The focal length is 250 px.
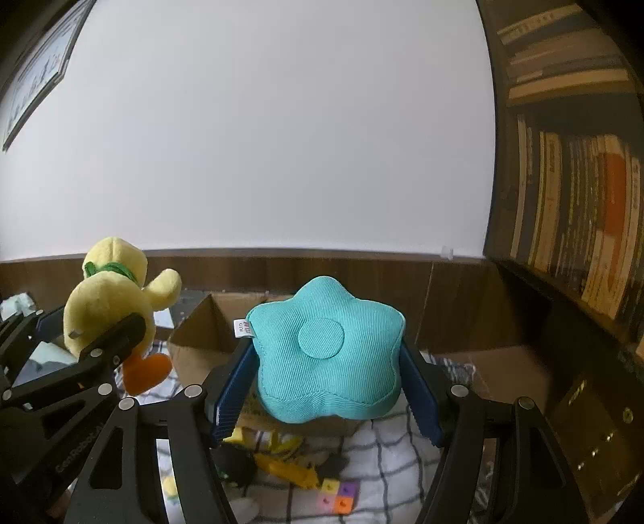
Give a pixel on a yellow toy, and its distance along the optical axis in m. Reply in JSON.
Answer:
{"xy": [290, 468], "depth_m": 0.235}

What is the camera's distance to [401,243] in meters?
0.43

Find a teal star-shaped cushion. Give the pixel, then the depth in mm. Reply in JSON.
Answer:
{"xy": [328, 355], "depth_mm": 96}

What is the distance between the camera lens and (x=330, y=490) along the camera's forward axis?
0.683ft

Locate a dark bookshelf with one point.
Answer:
(584, 226)

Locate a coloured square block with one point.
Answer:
(340, 501)

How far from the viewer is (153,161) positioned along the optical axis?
347 mm

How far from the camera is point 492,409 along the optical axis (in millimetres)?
60

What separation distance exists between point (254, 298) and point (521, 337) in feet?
2.12

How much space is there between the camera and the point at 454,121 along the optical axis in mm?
349

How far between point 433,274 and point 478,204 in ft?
0.59

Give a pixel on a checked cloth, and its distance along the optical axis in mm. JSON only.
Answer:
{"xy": [395, 443], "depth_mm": 270}

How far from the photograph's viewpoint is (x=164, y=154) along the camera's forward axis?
1.132 feet

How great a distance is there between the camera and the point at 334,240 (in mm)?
424

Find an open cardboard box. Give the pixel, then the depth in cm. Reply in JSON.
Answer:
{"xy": [213, 327], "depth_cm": 36.2}

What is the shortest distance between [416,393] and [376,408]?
17 millimetres

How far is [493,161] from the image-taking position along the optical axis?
0.38m

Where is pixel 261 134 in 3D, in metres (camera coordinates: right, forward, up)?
(-0.104, 0.351, 0.233)

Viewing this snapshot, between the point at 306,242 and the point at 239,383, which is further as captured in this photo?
the point at 306,242

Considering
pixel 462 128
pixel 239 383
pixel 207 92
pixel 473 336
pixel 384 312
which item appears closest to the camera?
pixel 239 383

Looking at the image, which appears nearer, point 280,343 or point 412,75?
point 280,343

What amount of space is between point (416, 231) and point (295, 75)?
1.151 ft

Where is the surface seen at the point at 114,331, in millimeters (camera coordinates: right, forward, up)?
(-82, 69, -21)
